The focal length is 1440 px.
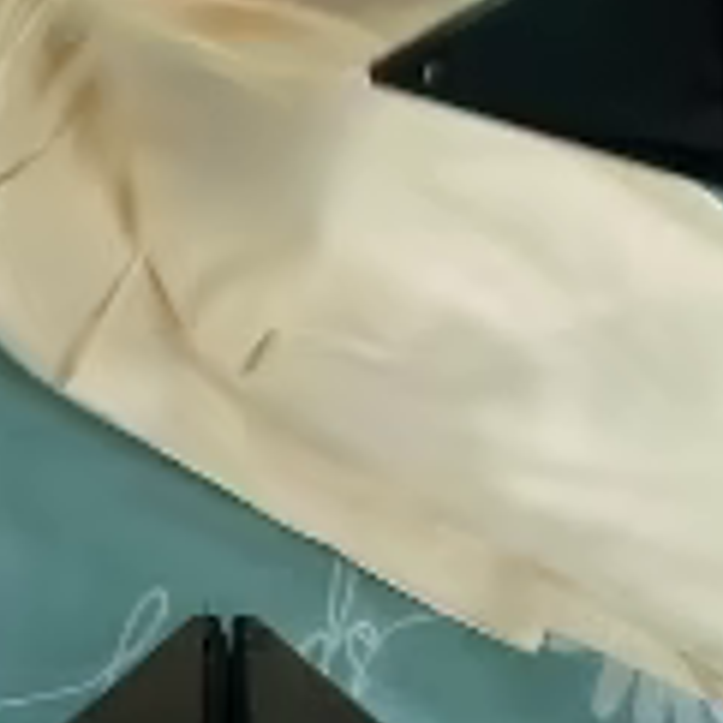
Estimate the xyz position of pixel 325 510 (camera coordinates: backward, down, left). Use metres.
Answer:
(-0.425, 0.044, 0.011)

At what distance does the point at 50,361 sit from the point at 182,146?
2.96 inches

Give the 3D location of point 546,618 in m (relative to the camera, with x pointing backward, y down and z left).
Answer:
(-0.456, 0.081, -0.058)

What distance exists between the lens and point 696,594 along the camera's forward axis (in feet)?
1.500

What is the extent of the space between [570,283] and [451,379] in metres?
0.061

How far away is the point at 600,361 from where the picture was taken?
18.17 inches

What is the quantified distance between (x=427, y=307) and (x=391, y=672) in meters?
0.110

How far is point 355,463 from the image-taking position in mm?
425

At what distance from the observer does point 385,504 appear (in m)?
0.434

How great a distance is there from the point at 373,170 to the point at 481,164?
0.041 meters

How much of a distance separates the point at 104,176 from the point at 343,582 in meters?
0.138

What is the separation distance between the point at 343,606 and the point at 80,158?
0.151 metres

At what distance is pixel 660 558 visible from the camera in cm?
45.6

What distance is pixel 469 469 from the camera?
428 millimetres

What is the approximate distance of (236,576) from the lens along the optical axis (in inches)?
16.05

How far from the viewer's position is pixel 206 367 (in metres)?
0.405

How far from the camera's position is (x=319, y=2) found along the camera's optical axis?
17.68 inches

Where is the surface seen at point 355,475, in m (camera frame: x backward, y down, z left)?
(-0.427, 0.034, 0.002)
